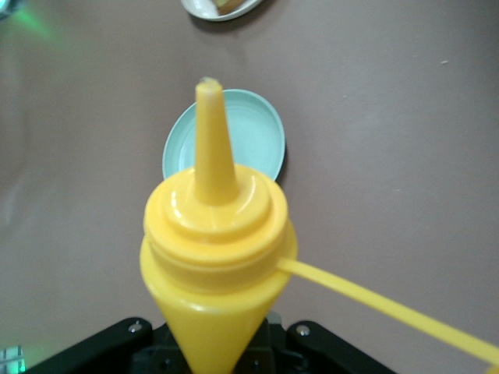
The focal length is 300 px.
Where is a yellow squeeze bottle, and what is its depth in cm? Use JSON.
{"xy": [219, 230], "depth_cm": 9.7}
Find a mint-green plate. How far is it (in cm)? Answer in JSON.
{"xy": [255, 125], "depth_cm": 45.0}
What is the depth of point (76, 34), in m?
0.673
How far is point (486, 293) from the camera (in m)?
0.315
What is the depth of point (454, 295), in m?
0.323
